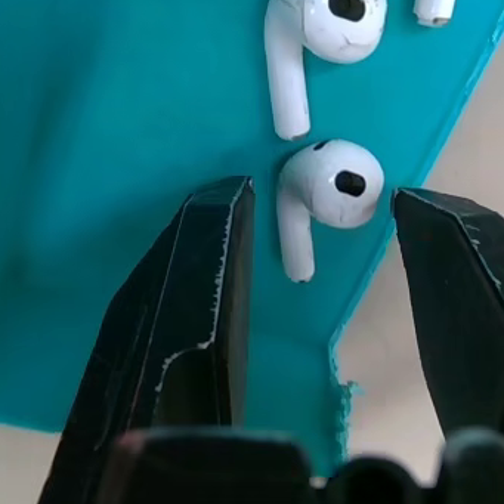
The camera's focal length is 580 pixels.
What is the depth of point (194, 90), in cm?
9.9
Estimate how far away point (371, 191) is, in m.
0.10
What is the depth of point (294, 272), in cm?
11.0
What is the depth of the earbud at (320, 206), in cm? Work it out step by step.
Real span ≈ 1.5 cm
Opposite edges: (284, 169), (343, 229)
Span in the image = √((343 - 284)² + (229 - 169)²) = 84 px
Distance from the camera = focal length × real span / span in the image = 580 × 1.5 / 84 = 10.4 cm
